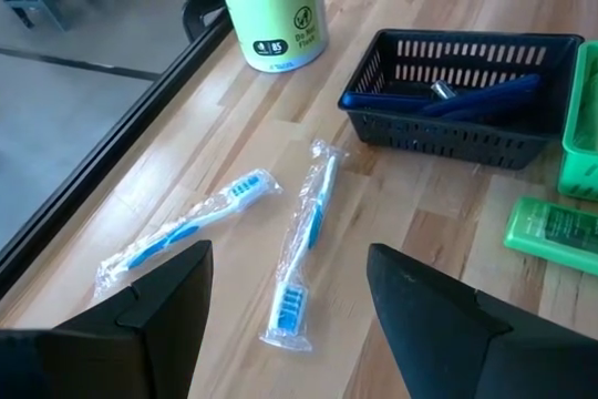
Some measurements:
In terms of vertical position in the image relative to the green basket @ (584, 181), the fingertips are further down.
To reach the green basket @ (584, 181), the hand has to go right.
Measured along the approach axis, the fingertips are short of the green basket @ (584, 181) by 13.3 cm.
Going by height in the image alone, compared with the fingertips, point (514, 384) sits lower.
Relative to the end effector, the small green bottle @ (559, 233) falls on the right.
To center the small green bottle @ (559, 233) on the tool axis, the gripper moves 18.1 cm right and 4.0 cm down.
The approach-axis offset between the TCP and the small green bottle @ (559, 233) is 11.0 cm.
